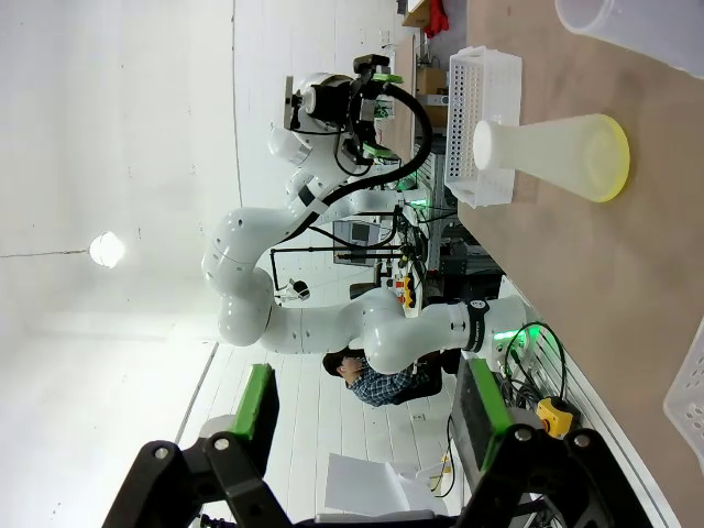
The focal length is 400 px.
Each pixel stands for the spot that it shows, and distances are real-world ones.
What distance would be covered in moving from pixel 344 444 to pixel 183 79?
4156 millimetres

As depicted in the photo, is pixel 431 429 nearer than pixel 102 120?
Yes

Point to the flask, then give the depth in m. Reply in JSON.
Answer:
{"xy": [550, 154], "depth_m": 0.374}

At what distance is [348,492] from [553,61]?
4.617ft

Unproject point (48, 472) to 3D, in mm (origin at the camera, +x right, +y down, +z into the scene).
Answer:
(-2316, 1536, 2097)

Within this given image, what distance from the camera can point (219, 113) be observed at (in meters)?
4.183

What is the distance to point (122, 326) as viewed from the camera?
13.131ft

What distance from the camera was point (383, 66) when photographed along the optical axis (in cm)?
45.3

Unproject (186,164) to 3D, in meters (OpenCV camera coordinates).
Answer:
(-2.002, -1.276, 4.377)

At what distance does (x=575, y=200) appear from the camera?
0.472 m

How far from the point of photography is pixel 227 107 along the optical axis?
4159mm

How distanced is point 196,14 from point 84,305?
3829 mm

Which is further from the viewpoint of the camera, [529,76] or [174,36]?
[174,36]

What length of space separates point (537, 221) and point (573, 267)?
0.422 ft

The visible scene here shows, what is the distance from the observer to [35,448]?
7.437ft

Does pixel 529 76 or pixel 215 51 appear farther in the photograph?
pixel 215 51

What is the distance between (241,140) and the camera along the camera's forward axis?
433.6 cm

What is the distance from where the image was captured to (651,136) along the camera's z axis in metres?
0.310
